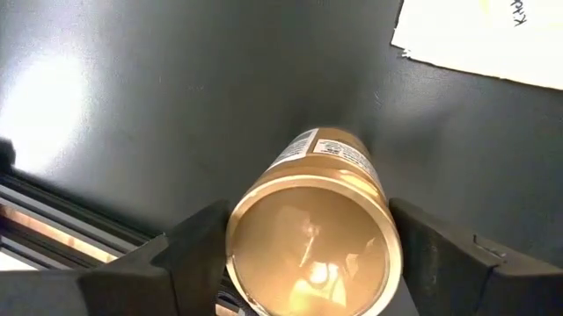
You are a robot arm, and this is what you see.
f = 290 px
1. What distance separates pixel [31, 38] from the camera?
0.219 m
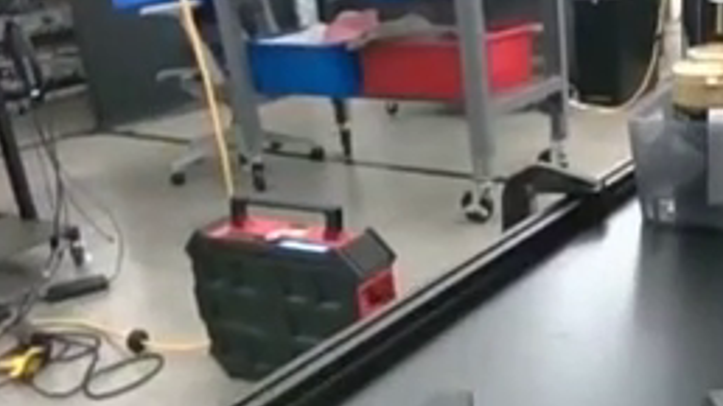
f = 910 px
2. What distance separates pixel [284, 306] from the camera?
2.175 m
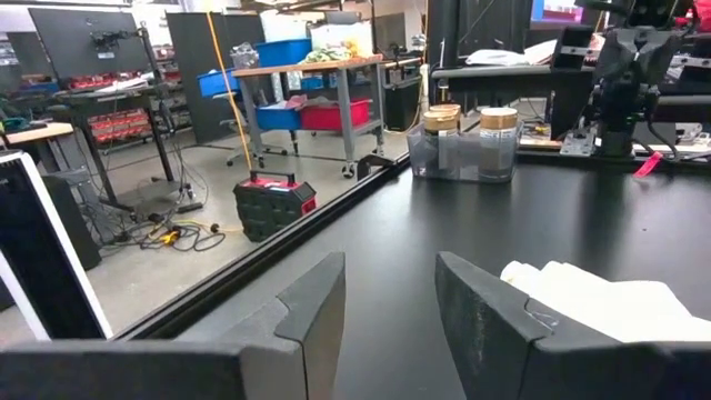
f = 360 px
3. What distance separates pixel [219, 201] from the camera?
3.064 m
